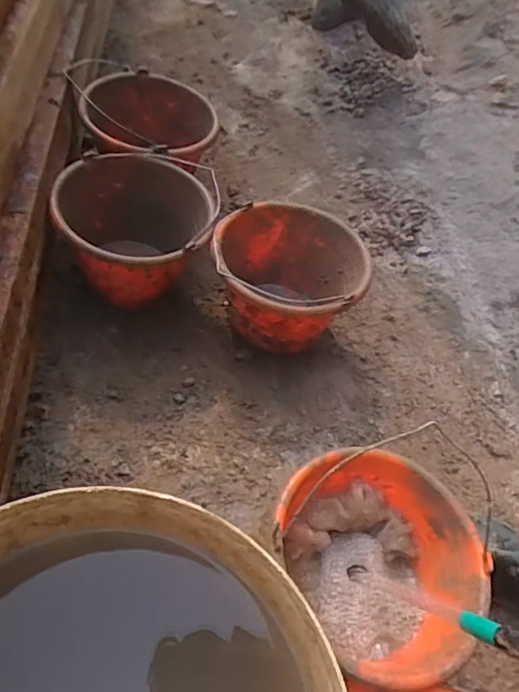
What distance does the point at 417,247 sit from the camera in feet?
3.668

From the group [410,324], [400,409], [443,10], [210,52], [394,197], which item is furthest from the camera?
[443,10]

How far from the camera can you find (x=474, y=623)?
46.4 cm

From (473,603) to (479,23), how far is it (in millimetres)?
1738

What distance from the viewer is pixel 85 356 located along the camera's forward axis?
0.857 metres

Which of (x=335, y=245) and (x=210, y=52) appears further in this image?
(x=210, y=52)

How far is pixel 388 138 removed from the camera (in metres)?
1.375

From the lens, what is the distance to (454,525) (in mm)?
647

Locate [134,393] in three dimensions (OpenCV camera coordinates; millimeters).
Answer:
(-188, 72, 827)

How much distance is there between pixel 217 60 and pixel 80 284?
909 millimetres

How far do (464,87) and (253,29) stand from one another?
0.659 meters

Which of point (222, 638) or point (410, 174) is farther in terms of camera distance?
point (410, 174)

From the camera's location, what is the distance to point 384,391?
0.903 meters

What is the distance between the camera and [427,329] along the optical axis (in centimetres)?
100.1

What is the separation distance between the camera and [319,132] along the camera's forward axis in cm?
135.5

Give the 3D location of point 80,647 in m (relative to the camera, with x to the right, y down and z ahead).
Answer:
(-0.246, 0.415, 0.755)

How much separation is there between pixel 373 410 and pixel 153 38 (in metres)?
1.266

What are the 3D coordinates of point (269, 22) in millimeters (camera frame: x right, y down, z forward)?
(32, -1021, 1728)

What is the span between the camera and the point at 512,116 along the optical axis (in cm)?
134.2

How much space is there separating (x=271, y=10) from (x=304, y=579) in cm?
178.3

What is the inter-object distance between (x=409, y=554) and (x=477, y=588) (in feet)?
0.336

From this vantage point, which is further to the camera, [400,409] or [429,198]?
[429,198]

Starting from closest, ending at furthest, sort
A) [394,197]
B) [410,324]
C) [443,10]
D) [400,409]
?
[400,409] → [410,324] → [394,197] → [443,10]
